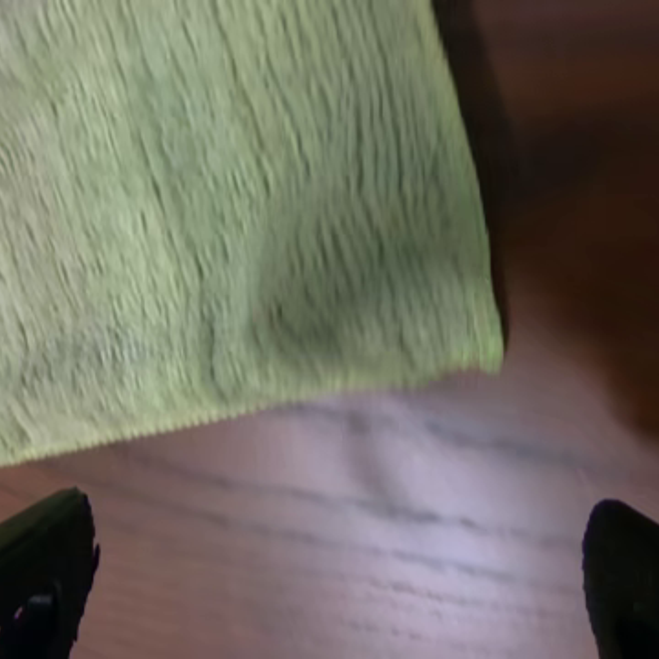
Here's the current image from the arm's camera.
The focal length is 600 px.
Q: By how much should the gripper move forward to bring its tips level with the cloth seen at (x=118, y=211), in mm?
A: About 72 mm.
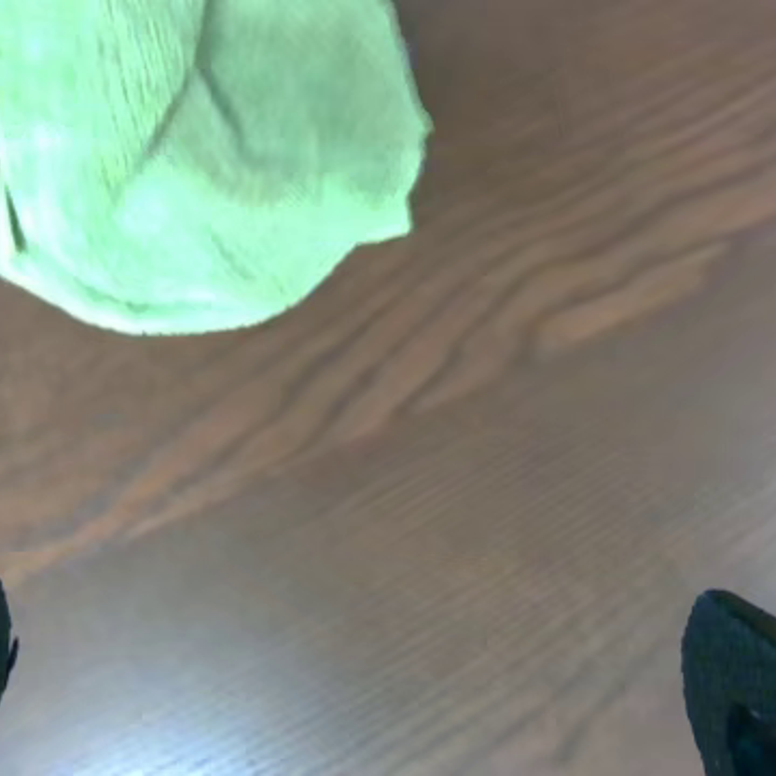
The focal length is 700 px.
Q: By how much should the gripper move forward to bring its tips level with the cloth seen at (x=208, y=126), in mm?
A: About 230 mm.
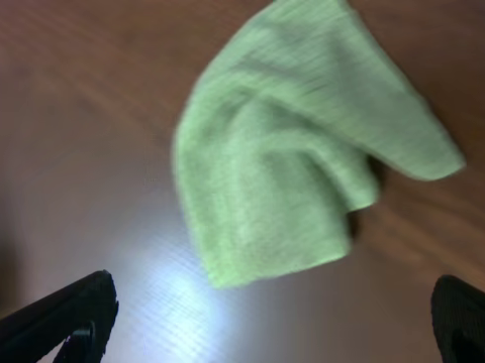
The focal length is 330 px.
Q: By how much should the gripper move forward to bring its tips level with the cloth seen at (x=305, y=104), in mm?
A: About 163 mm.
